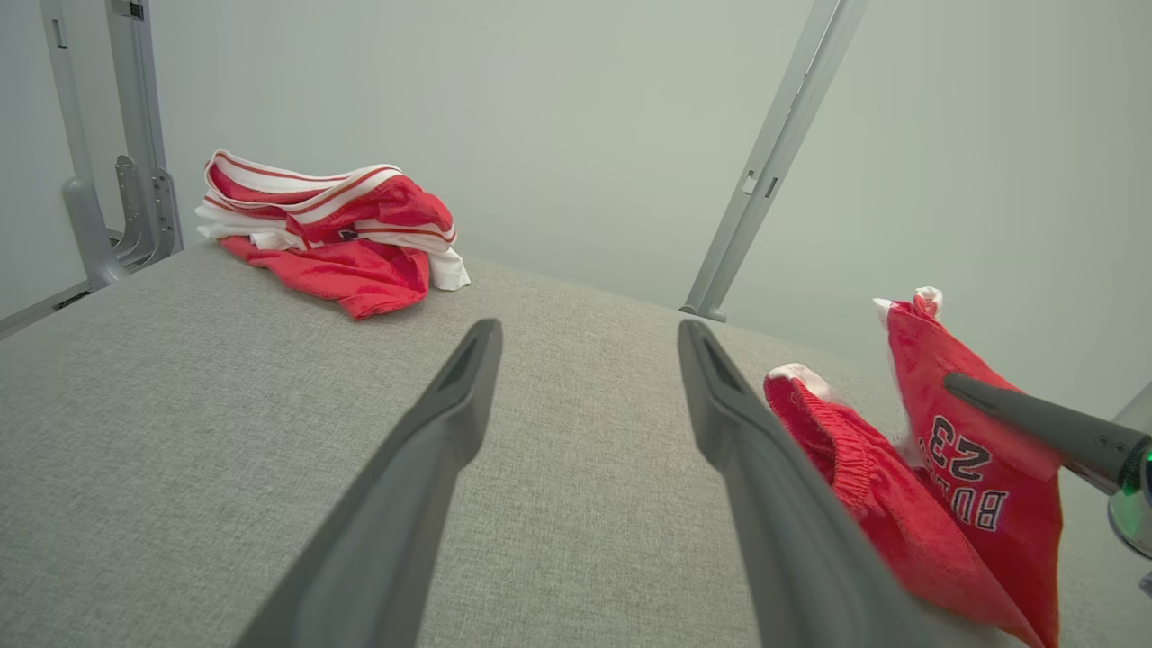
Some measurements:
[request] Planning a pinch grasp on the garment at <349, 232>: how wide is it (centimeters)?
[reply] approx. 9.0 centimeters
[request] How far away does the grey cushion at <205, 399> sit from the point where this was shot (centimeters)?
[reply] approx. 23.0 centimeters
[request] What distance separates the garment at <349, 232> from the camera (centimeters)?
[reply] approx. 35.2 centimeters
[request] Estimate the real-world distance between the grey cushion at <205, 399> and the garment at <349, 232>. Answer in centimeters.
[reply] approx. 16.6 centimeters
